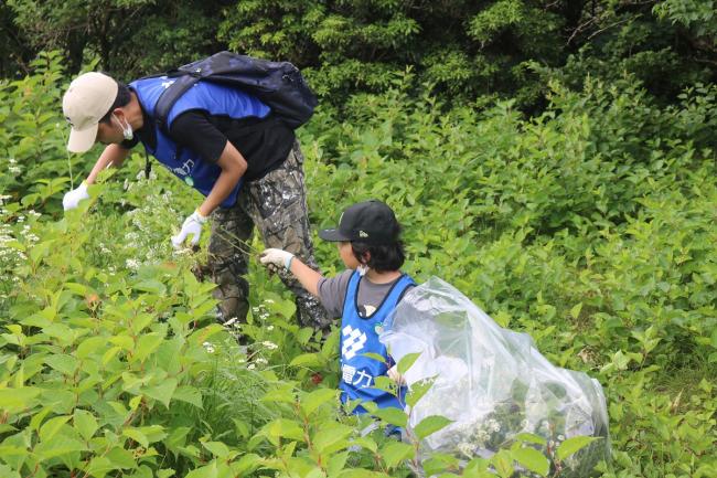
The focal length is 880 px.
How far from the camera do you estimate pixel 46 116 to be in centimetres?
662

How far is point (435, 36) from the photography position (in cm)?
877

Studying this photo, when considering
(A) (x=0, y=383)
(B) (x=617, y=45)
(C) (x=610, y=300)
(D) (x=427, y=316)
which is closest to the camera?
(A) (x=0, y=383)

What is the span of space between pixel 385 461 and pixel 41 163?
185 inches

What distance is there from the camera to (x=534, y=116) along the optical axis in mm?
8766

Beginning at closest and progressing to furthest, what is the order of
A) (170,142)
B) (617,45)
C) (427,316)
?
(427,316)
(170,142)
(617,45)

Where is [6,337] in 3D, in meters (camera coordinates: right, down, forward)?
(-1.03, 0.29, 2.57)

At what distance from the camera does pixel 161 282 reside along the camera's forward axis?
3527mm

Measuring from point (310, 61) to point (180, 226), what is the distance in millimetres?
4755

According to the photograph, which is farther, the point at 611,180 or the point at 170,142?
the point at 611,180

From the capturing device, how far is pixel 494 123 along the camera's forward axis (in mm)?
7449

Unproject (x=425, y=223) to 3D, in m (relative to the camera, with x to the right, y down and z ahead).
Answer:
(0.44, -0.10, 5.80)

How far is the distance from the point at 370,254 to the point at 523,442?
37.3 inches

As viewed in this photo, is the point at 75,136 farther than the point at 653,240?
No

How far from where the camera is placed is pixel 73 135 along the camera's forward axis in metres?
3.72

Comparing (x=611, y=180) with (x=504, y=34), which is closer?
(x=611, y=180)

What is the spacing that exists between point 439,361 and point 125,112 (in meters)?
1.70

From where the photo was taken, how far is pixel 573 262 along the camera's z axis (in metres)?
5.77

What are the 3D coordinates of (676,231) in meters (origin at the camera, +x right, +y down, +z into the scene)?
(1.94, -0.05, 5.39)

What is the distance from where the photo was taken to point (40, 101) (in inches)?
273

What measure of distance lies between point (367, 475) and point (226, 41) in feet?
23.5

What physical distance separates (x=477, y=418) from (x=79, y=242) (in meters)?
1.75

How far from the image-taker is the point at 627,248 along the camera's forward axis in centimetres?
545
